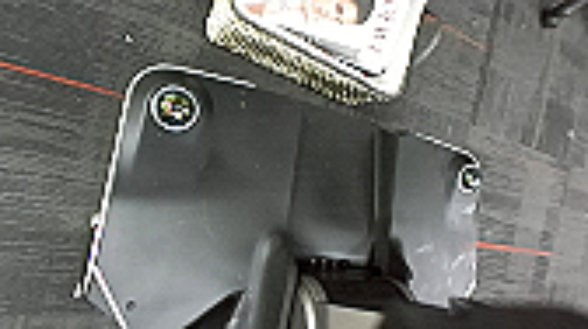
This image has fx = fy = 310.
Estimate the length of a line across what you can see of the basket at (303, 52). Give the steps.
Actual span ≈ 37.4 cm
Opposite edges: (232, 52), (411, 52)
Span in pixels = 411 − 232 = 179 px
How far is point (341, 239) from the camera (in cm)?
51.6
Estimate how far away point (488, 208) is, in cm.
107.7
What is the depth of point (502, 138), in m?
1.073
